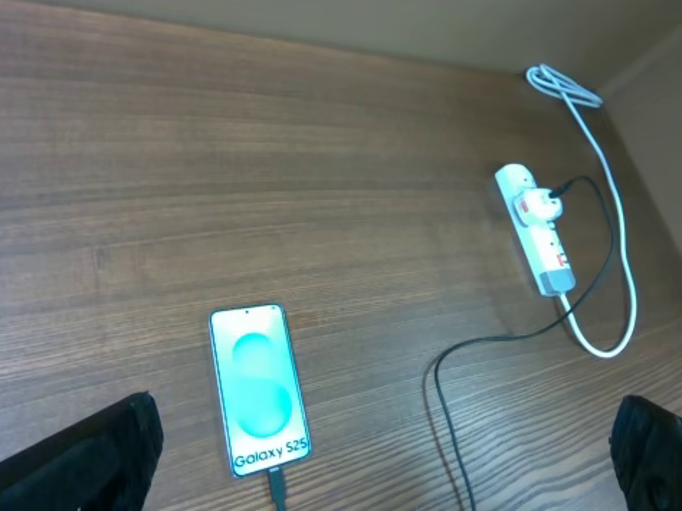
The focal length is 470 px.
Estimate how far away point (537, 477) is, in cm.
53.5
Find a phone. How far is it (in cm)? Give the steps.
Position in the image: (266, 431)
Edge pixels: (248, 309), (271, 467)
Span in the image = sqrt((271 - 248)^2 + (467 - 309)^2) = 160 px
Actual span: about 14.2 cm
Distance = focal length * actual span / span in the image = 470 * 14.2 / 160 = 41.7 cm
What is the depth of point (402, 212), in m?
0.59
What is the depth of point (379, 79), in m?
0.68
